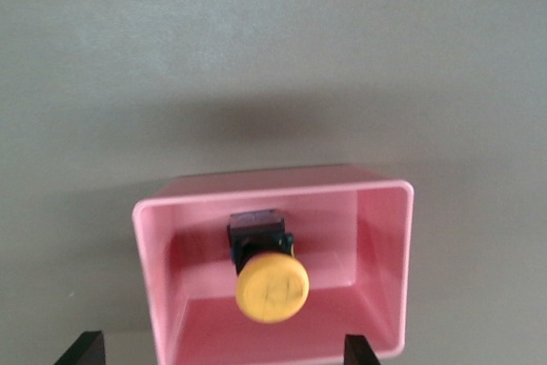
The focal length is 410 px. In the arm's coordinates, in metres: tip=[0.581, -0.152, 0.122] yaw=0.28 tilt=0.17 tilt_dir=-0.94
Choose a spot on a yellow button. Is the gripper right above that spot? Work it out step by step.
Yellow button: at (271, 285)
Where the gripper would land: (227, 254)
Gap right in the image ≈ 0.022 m
Gap up in the image ≈ 0.002 m
Image right, in the arm's axes = (cos(yaw), sin(yaw)) = (cos(0.28), sin(0.28)) = (0.961, 0.276)
Image up, in the arm's axes = (-sin(yaw), cos(yaw)) = (-0.276, 0.961)
Move = gap right · image right + gap up · image up = 0.022 · (0.961, 0.276) + 0.002 · (-0.276, 0.961) = (0.021, 0.008) m
Target = tip + move = (0.581, -0.152) + (0.021, 0.008) = (0.602, -0.144) m
Length of the move = √(0.021² + 0.008²) = 0.022 m
Lined up (within 0.02 m)? 0.022 ≥ 0.02, so no
